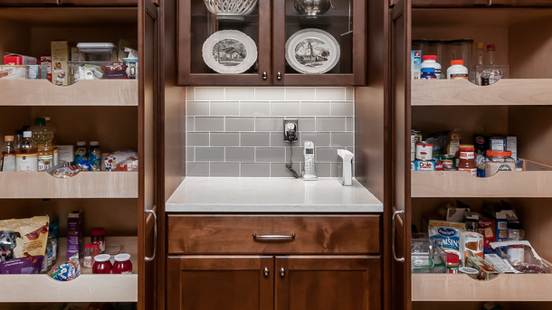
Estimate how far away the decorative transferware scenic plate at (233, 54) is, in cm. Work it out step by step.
Edge pixels: (201, 51), (257, 51)
Actual span ≈ 25.9 cm
Span in pixels = 257 − 201 = 56 px
Focal length ≈ 500 px
Depth = focal length × actual span ÷ span in pixels = 500 × 25.9 ÷ 56 = 231.2 cm
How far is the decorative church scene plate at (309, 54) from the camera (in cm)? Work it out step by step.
Edge pixels: (285, 51), (340, 51)
Actual span ≈ 26.1 cm
Span in pixels = 340 − 285 = 55 px
Depth = focal length × actual span ÷ span in pixels = 500 × 26.1 ÷ 55 = 237.3 cm
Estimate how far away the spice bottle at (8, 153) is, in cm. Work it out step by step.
Edge pixels: (8, 135), (7, 172)
Actual span ≈ 15.4 cm
Span in pixels = √((8 − 7)² + (172 − 135)²) = 37 px
Depth = focal length × actual span ÷ span in pixels = 500 × 15.4 ÷ 37 = 208.1 cm
